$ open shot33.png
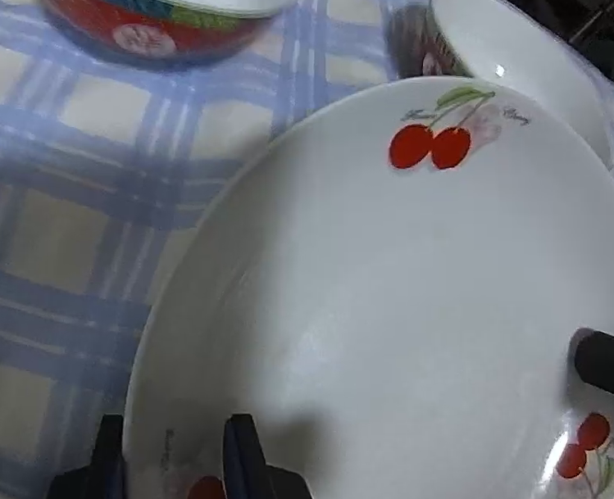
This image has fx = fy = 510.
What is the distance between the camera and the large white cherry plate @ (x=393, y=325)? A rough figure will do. 15 centimeters.
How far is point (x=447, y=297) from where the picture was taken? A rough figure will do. 16 centimeters.
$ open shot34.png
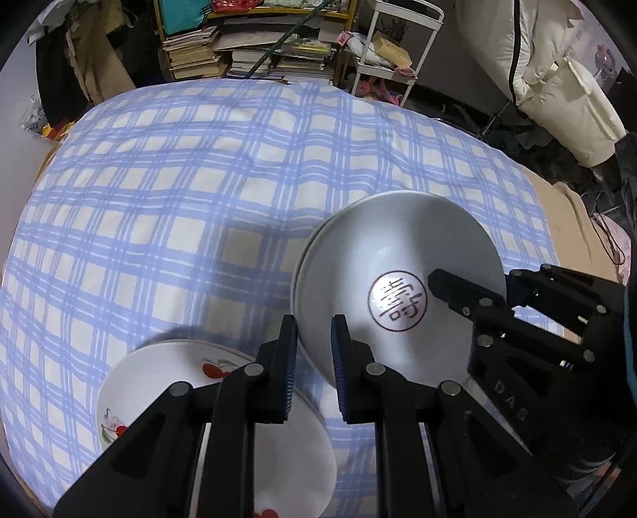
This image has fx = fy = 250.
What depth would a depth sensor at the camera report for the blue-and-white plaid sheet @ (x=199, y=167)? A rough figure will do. 21 centimeters.
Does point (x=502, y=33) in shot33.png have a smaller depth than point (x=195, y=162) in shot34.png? No.
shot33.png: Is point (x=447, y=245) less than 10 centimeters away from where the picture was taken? No.
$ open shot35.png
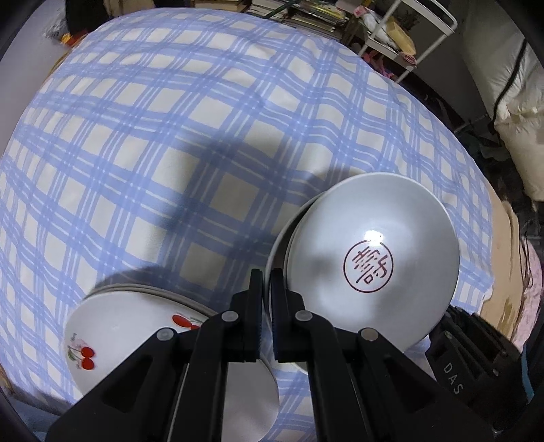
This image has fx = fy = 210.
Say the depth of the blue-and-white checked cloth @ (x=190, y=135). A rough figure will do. 15 centimeters.
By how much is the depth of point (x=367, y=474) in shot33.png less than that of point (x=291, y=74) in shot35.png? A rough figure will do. 4 centimeters.
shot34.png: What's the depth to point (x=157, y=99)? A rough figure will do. 25 centimeters.
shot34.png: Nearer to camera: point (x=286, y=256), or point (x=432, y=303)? Point (x=432, y=303).
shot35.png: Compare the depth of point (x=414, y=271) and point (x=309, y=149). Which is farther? Point (x=309, y=149).
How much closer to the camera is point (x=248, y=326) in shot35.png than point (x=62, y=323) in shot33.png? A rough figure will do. 7 centimeters.
